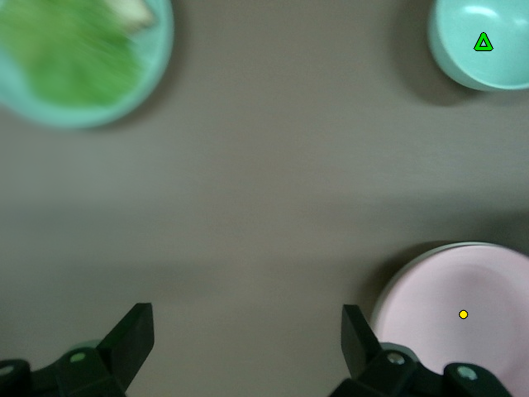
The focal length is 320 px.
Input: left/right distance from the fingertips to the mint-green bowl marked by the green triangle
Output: Just about 0.234m to the right.
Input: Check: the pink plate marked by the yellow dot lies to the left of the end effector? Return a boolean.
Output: false
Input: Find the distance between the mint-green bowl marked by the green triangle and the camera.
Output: I'd say 0.329m.
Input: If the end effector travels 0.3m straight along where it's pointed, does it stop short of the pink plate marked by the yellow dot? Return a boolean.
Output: false
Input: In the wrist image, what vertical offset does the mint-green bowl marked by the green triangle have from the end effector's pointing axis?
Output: 0.213m up relative to the gripper axis.
